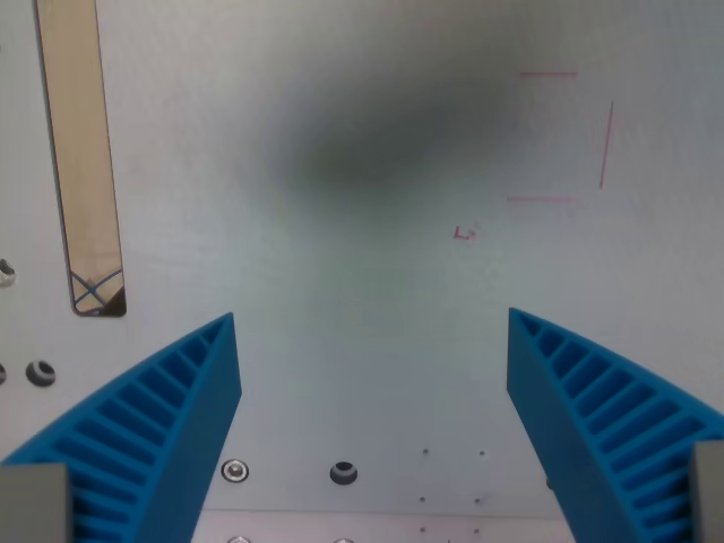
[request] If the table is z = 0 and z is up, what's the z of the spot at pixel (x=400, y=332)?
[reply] It's 0.0 inches up.
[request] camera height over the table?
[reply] It's 14.6 inches up.
